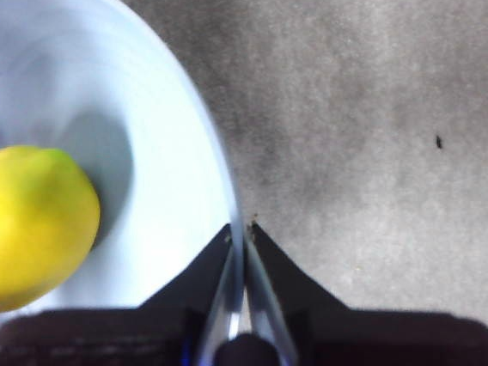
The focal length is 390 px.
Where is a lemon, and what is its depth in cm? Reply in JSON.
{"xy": [23, 224], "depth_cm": 15.4}
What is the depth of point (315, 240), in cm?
19.3
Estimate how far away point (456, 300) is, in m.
0.164
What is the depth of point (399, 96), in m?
0.169
